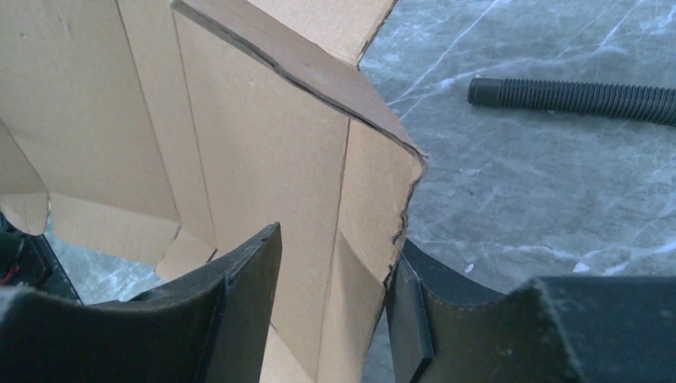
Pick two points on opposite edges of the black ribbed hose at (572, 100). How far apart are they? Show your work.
Real size: about 2.3 cm
Endpoints: (571, 111), (574, 82)
Apparent size = sqrt((574 - 571)^2 + (111 - 82)^2) = 29 px
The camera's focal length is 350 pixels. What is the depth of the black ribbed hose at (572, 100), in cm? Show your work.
Depth = focal length * real size / apparent size = 350 * 2.3 / 29 = 27.8 cm
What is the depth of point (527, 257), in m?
0.26
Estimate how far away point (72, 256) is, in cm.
48.4
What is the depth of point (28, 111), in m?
0.33
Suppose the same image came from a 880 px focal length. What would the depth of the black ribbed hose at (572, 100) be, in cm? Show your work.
Depth = focal length * real size / apparent size = 880 * 2.3 / 29 = 69.8 cm
